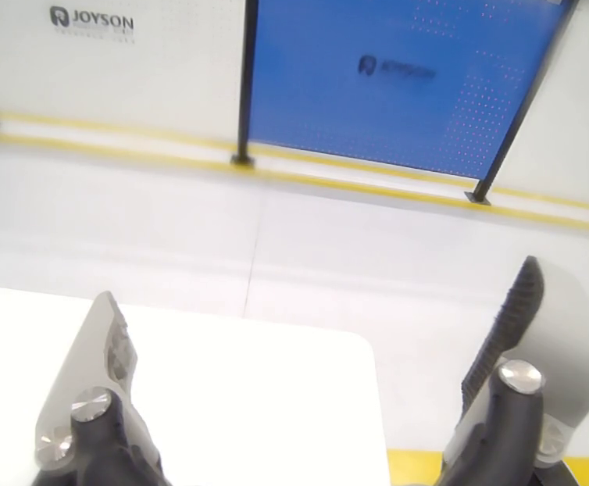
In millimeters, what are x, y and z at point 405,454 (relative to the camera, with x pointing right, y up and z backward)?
(312, -600, -999)

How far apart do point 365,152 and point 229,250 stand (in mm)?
1050

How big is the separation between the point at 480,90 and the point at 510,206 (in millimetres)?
701

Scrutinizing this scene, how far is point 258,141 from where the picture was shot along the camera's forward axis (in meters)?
2.161

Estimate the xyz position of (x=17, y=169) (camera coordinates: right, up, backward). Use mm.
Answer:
(-1301, 342, -1836)

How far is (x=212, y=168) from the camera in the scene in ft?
6.703

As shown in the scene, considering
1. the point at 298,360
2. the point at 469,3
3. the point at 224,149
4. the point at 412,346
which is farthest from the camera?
the point at 224,149

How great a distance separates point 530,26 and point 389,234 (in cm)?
120.9

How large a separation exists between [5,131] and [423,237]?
88.88 inches

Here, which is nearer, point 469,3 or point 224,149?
point 469,3

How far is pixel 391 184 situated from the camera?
214.4 cm

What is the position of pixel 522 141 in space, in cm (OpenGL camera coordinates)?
(129.7, 58.4, -208.3)

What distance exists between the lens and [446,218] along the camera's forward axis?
1955 mm

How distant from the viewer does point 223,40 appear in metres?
1.888

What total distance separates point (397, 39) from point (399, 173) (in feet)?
2.293

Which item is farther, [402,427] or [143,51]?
[143,51]

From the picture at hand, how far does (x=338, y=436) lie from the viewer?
0.371 metres

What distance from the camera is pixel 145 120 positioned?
2.149m

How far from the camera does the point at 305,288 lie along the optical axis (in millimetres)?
1445

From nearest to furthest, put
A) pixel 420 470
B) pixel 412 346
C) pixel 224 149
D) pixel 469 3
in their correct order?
pixel 420 470
pixel 412 346
pixel 469 3
pixel 224 149

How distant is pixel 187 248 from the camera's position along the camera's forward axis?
1548 mm

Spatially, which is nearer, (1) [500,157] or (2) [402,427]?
(2) [402,427]

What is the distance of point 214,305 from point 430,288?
0.868m
